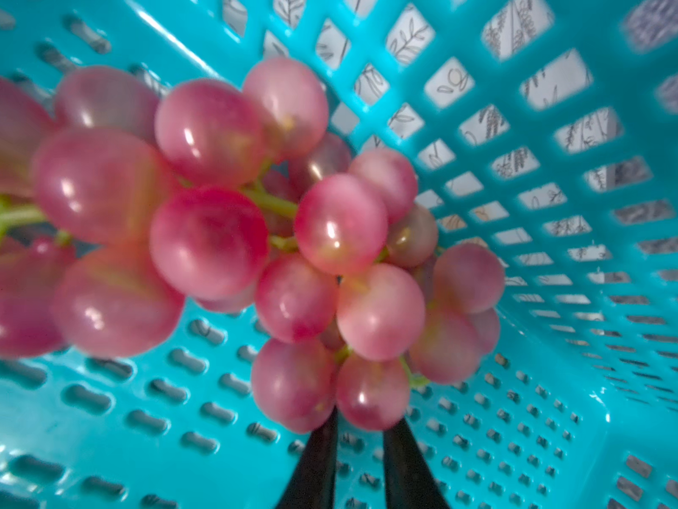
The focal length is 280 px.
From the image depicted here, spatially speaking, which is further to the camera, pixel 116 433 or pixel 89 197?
pixel 116 433

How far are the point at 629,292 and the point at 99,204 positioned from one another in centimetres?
12.3

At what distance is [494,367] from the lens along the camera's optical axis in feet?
0.38

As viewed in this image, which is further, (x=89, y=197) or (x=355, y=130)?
(x=355, y=130)

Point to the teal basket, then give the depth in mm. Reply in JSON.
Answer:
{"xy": [605, 308], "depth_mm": 83}

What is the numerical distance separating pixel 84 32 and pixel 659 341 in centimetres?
18.1

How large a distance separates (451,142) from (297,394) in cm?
6.4

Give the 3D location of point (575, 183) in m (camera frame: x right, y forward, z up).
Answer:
(0.050, 0.058, 0.014)

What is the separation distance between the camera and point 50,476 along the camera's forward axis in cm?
7.9

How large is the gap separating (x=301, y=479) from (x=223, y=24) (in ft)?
0.35

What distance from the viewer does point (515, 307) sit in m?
0.11

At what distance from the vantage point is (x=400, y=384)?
6.9 cm

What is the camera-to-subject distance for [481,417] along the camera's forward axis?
4.60 inches

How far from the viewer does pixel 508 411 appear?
121 millimetres

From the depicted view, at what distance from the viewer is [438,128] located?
6.5 cm

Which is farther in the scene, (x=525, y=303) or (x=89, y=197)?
(x=525, y=303)

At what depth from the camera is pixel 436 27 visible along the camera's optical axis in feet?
0.17

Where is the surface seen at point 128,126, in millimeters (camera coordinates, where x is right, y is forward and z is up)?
(-42, 59, 24)
